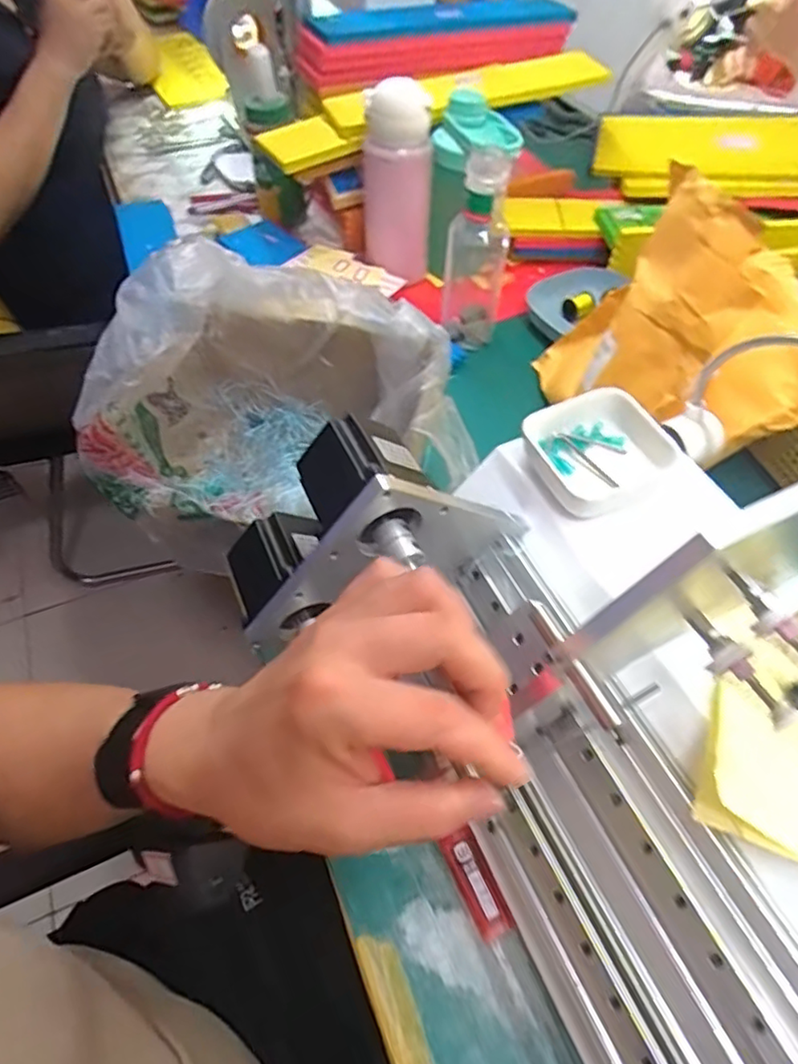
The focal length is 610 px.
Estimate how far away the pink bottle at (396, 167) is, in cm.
72.8
